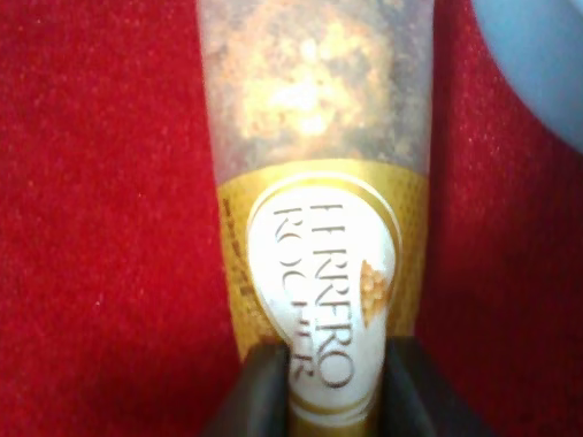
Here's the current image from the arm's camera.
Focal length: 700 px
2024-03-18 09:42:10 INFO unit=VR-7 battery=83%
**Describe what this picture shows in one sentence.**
A gripper's dark fingers are at the bottom of the view around a clear and gold Ferrero Rocher package lying on a red surface, with part of a light blue object in the upper right corner.

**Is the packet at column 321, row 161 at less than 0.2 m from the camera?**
yes

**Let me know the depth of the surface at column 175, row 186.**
around 0.145 m

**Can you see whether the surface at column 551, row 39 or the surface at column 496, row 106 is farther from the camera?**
the surface at column 496, row 106

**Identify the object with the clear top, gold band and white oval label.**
It is a package of Ferrero Rocher chocolates.

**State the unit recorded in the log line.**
The unit recorded in the log line is VR-7.

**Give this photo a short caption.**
Ferrero Rocher pack on red fabric

